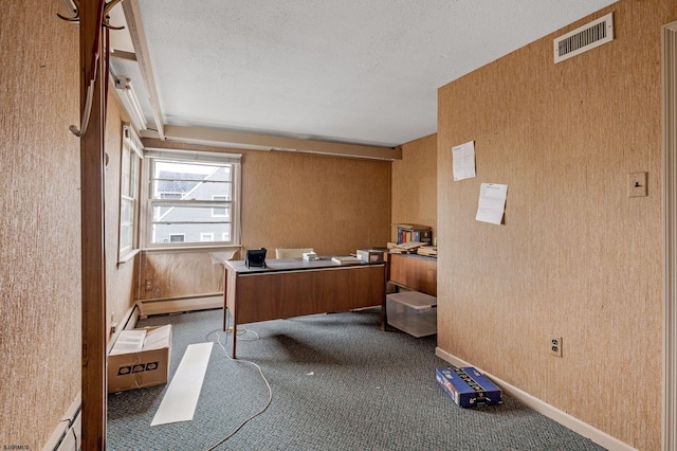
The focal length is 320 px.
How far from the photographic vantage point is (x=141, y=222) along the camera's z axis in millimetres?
4098

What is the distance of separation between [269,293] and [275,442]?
4.31 ft

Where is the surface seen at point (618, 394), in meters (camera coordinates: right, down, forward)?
(1.48, 0.89, 1.67)

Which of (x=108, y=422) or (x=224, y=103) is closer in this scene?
(x=108, y=422)

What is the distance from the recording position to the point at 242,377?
2.47 metres

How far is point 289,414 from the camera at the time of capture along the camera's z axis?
6.57 ft

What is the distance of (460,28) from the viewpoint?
1967 mm

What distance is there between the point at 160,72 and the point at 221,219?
7.68ft

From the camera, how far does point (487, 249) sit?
240 cm

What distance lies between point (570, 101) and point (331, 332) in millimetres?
2870

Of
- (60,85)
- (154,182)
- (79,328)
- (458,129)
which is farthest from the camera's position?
(154,182)

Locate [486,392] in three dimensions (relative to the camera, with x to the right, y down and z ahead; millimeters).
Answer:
(978, 1104, 2094)

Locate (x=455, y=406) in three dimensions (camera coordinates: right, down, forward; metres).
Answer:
(0.78, 1.20, 2.10)

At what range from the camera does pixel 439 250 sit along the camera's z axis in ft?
9.27

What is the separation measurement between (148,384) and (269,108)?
2747 mm

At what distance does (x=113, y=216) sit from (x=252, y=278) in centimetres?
137

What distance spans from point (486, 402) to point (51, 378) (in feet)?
7.97

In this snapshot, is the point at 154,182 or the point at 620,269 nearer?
the point at 620,269

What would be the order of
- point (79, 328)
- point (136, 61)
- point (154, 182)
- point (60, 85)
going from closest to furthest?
point (60, 85)
point (79, 328)
point (136, 61)
point (154, 182)

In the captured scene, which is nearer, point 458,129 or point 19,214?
point 19,214

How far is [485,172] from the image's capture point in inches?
95.7

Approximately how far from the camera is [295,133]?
4.43 metres

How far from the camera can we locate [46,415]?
137 centimetres
